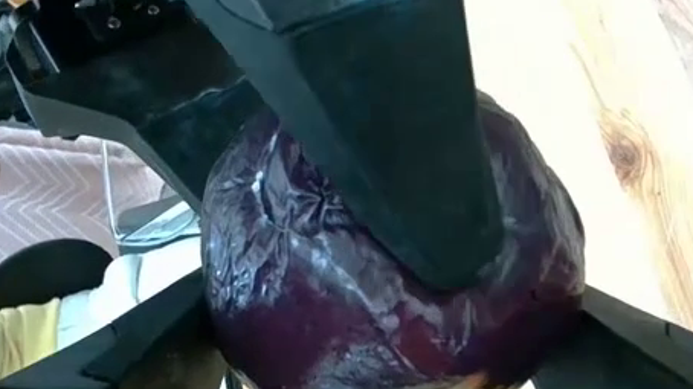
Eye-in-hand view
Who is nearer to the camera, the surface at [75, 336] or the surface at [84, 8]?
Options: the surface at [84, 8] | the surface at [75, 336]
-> the surface at [84, 8]
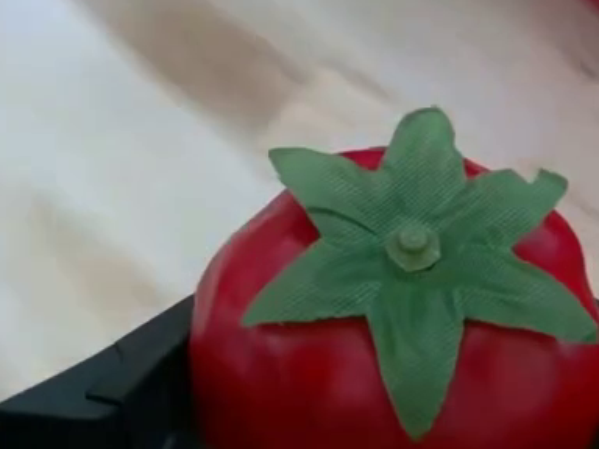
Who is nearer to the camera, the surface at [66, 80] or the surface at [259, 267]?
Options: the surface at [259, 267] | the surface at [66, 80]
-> the surface at [259, 267]
